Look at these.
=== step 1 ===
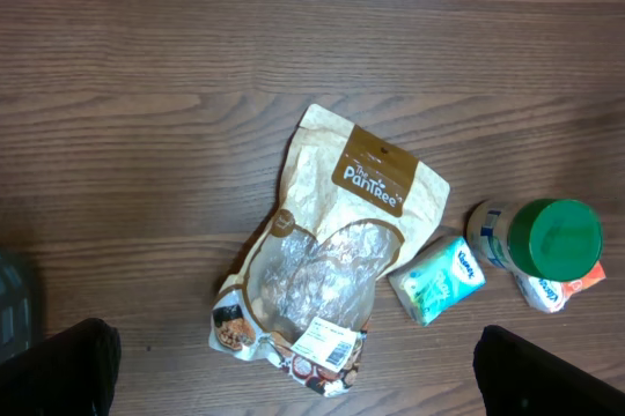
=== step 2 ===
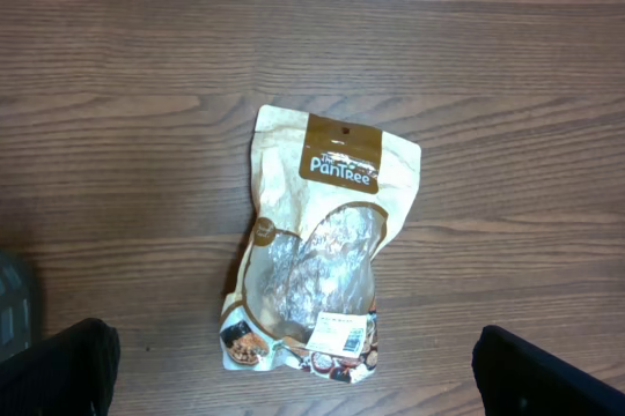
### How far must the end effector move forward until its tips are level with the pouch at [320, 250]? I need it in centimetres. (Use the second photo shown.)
19.1 cm

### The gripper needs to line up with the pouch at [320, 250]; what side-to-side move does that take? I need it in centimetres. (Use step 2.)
right 2.1 cm

